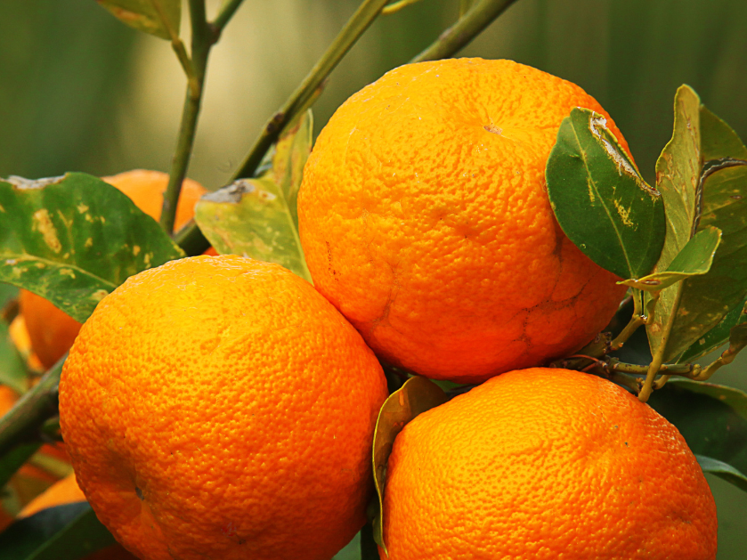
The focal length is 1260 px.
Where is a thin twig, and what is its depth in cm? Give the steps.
Pixel: (661, 347)
Edge pixels: (643, 401), (683, 280)
Span in pixels = √((683 − 643)² + (401 − 280)²) = 127 px
Actual span ≈ 2.8 cm
Distance = focal length × actual span ÷ span in pixels = 1260 × 2.8 ÷ 127 = 27.8 cm
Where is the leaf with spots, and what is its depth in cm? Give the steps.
Pixel: (700, 206)
Edge pixels: (700, 355), (716, 117)
Span in pixels = √((716 − 700)² + (355 − 117)²) = 239 px
Actual span ≈ 5.1 cm
Distance = focal length × actual span ÷ span in pixels = 1260 × 5.1 ÷ 239 = 26.9 cm
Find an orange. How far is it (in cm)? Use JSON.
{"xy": [547, 531], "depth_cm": 26.1}
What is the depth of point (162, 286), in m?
0.280
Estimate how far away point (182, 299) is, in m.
0.276
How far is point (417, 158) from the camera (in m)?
0.269
